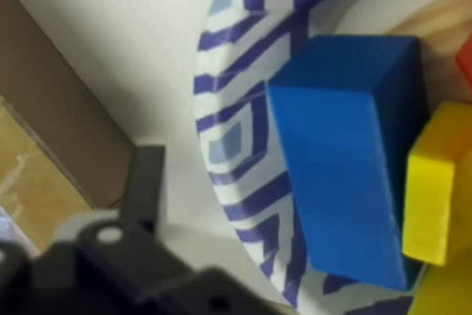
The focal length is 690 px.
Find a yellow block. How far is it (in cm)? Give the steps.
Location: (461, 147)
Opposite edges: (449, 260), (462, 104)
Size in pixels = sqrt((462 - 449)^2 + (260 - 104)^2) = 157 px
Physical size: about 3.9 cm
Depth = focal length * physical size / size in pixels = 690 * 3.9 / 157 = 17.1 cm
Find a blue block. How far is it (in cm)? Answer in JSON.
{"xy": [348, 86], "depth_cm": 16.2}
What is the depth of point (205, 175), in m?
0.272
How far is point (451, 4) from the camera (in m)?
0.174
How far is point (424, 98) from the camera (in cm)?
18.5
